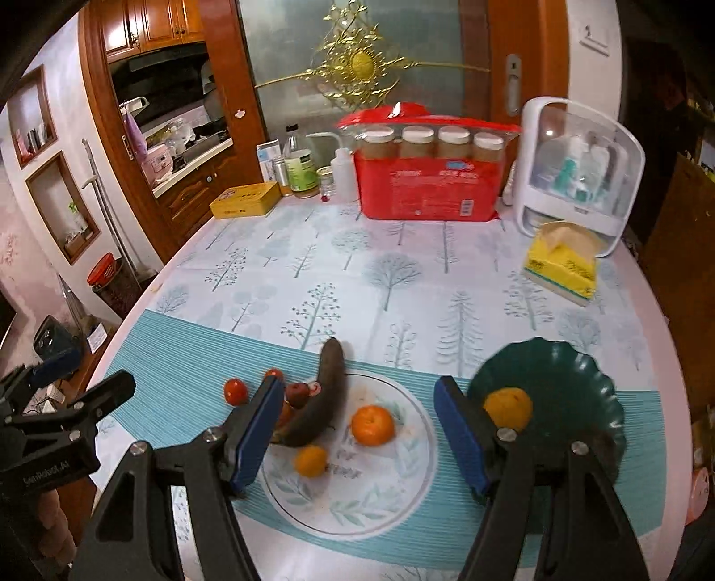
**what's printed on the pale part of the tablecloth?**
It has a pattern of grey-blue trees.

**Is the yellow tissue pack at (563, 267) farther from the camera than the smaller orange at (312, 461), or is it the other way around? Return JSON.**
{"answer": "yellow tissue pack"}

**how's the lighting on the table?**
bright and fairly even

**Note to self: check how much farther the yellow tin at (244, 201) is from the camera than the dark overripe banana at (321, 402). Measure in inches. No need to be exact. Return JSON.**
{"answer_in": 13}

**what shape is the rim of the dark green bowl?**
It's roughly round with a scalloped, wavy edge.

**What is the Euclidean distance between the mandarin at (373, 424) and the yellow tissue pack at (563, 267) in inches? No need to be exact. Return JSON.**
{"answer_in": 14}

